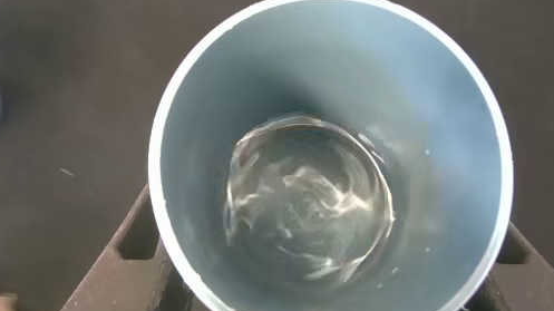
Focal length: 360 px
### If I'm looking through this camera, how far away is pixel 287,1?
8.2 cm

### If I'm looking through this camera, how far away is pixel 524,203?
23.5 cm

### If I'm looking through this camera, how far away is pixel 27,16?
26.5 cm

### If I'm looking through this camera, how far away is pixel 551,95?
25.0 cm

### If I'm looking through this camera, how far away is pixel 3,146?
24.8 cm

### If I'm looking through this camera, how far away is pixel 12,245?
23.6 cm

